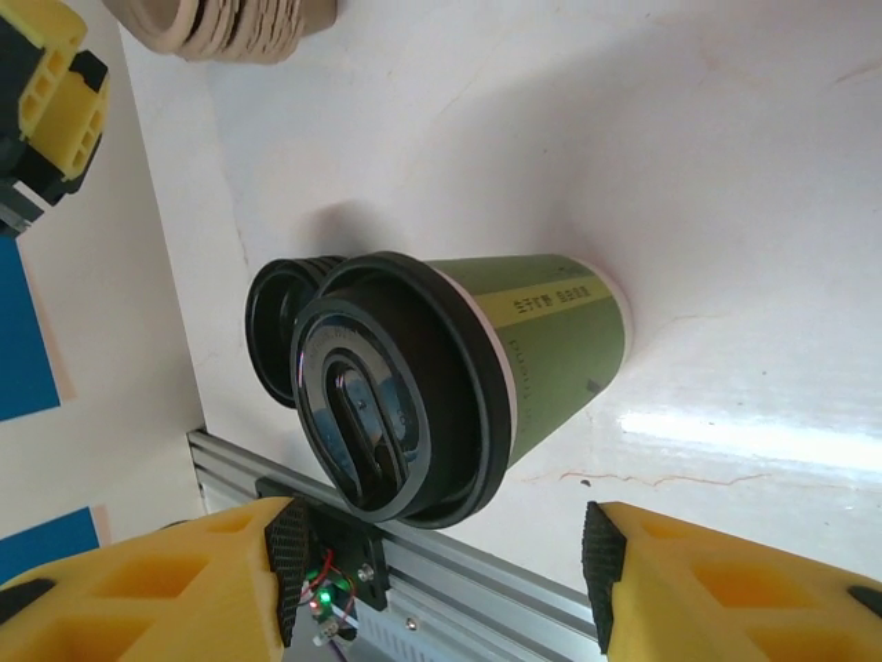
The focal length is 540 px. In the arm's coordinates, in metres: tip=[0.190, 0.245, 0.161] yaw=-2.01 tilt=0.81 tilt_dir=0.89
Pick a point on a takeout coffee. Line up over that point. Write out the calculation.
Takeout coffee: at (551, 346)
Going straight down, the gripper lands at: (742, 341)
Offset right in the image ≈ -0.034 m
Offset up in the image ≈ 0.006 m
Image right, in the arm's axes = (cos(yaw), sin(yaw)) = (cos(-2.01), sin(-2.01)) = (-0.425, -0.905)
Image up, in the arm's axes = (-sin(yaw), cos(yaw)) = (0.905, -0.425)
Move = offset right × image right + offset up × image up = -0.034 × (-0.425, -0.905) + 0.006 × (0.905, -0.425) = (0.020, 0.028) m
Goal = tip + move = (0.190, 0.245) + (0.020, 0.028) = (0.210, 0.273) m
Length of the move = √(0.020² + 0.028²) = 0.034 m
Already lined up (within 0.02 m)? 0.034 ≥ 0.02, so no
